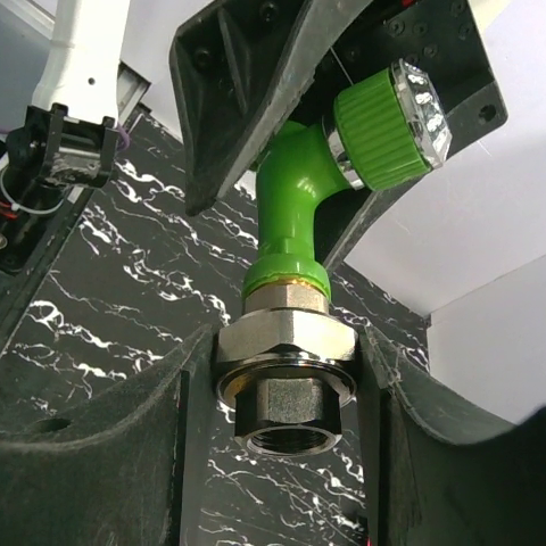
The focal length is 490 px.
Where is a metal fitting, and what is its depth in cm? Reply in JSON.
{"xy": [287, 346], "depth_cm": 12.0}
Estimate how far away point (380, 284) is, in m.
1.016
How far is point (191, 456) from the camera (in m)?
0.108
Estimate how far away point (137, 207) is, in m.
0.656
